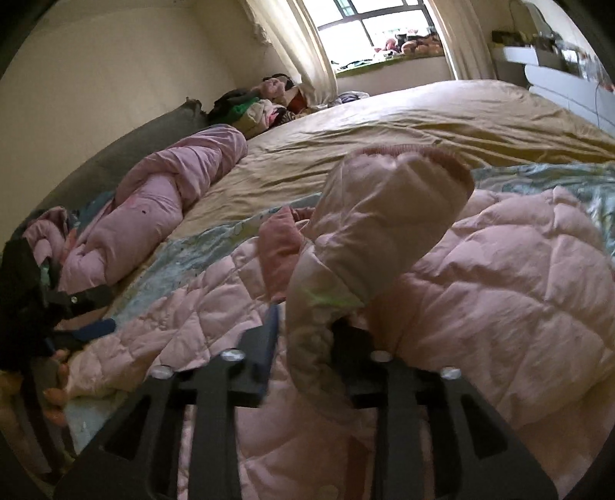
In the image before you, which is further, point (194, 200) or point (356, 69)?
point (356, 69)

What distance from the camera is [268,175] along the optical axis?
67.3 centimetres

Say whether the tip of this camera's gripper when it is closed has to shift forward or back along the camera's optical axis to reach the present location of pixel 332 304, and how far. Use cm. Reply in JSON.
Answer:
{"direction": "back", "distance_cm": 3.7}

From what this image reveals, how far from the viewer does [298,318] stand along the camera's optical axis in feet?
0.312

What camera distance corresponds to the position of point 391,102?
33.05 inches

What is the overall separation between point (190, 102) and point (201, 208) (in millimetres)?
1548

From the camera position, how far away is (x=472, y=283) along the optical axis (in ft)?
0.378

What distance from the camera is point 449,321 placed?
109 mm

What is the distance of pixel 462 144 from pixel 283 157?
22.98 inches

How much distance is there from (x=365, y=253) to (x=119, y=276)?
2.678 ft

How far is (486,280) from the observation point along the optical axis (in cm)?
10.9

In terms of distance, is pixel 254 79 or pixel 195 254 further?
pixel 254 79

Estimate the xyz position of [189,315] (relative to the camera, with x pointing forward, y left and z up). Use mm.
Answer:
(283, 157, -84)

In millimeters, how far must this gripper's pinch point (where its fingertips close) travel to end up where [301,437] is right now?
94

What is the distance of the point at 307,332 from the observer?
0.301 feet

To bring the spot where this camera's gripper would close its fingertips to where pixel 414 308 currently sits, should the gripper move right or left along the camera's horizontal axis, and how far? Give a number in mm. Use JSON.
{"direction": "right", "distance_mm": 65}

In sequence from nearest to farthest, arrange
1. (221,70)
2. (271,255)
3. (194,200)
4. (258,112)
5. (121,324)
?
(271,255) → (121,324) → (194,200) → (258,112) → (221,70)

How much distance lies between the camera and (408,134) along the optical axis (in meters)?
0.475

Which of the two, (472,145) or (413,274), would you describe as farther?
(472,145)

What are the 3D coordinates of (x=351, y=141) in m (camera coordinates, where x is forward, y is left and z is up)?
(0.597, -0.126, 0.309)

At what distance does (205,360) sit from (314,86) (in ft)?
7.928

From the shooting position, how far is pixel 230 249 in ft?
1.399

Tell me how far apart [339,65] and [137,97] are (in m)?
2.103

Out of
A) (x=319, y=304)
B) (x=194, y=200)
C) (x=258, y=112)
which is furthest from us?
(x=258, y=112)

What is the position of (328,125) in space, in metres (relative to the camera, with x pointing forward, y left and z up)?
(0.875, -0.091, 0.525)

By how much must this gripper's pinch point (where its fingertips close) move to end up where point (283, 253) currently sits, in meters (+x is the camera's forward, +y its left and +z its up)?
(0.151, 0.028, 0.036)

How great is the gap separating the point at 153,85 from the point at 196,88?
1.725 ft
